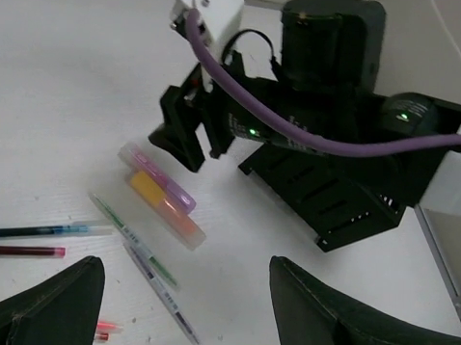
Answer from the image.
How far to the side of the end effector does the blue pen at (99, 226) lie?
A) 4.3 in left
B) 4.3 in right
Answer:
A)
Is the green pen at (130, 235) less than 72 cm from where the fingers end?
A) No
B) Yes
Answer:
B)
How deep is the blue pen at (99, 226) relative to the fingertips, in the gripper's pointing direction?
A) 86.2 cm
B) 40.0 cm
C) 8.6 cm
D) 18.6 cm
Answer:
D)
